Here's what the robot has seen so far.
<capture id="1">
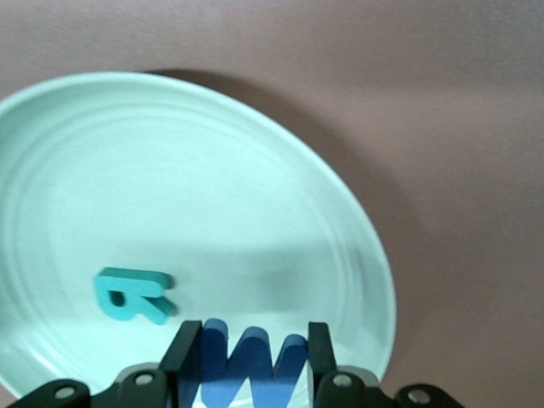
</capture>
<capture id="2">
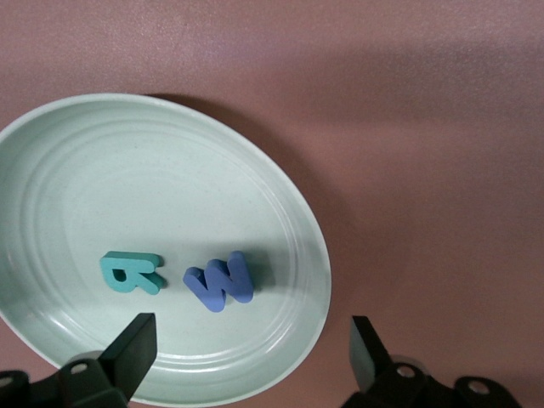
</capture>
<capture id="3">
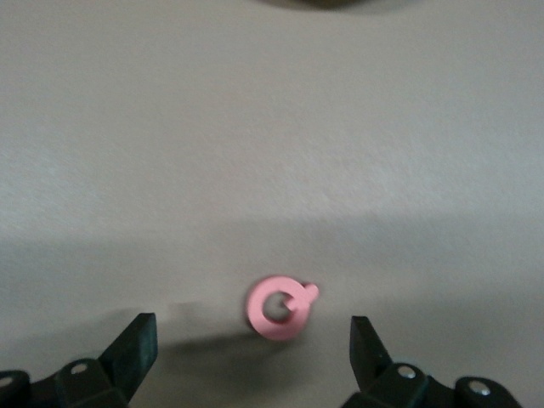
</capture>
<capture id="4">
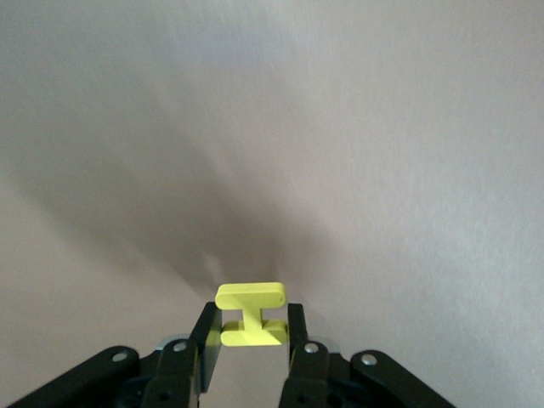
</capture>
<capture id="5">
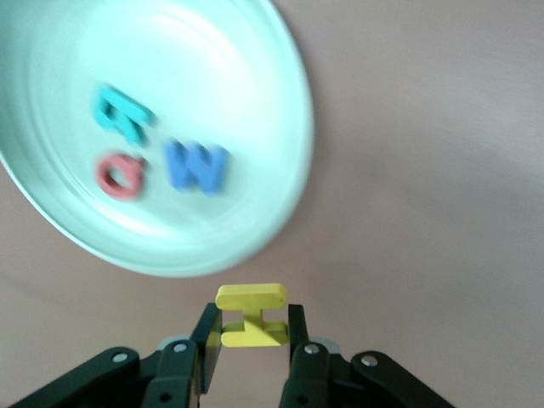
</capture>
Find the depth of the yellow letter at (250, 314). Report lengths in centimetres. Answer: 14.8 cm, roughly.
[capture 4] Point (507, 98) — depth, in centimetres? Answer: Roughly 14.7 cm.
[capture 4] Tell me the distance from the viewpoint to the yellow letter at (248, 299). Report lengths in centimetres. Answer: I'd say 14.0 cm.
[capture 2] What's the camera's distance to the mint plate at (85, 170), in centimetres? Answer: The depth is 18.1 cm.
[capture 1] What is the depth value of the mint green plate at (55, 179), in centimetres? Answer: Roughly 19.0 cm.
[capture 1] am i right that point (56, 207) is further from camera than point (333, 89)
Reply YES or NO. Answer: YES
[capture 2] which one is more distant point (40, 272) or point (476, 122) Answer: Point (40, 272) is more distant.
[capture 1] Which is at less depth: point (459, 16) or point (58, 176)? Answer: Point (459, 16), I think.
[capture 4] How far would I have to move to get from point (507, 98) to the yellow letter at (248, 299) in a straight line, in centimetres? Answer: They're about 14.6 cm apart.
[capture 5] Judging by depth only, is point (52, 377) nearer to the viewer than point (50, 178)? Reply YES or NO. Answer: NO
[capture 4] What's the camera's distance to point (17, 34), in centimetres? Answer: I'd estimate 16.4 cm.
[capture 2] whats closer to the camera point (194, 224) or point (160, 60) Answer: Point (160, 60) sits closer.
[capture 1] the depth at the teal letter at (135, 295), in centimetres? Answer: 20.0 cm or so.
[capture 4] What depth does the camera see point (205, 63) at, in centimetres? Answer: Point (205, 63) sits about 15.8 cm away.
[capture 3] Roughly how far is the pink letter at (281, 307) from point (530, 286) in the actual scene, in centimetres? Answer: roughly 16.7 cm
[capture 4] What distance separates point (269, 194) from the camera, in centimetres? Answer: Roughly 16.8 cm from the viewpoint.
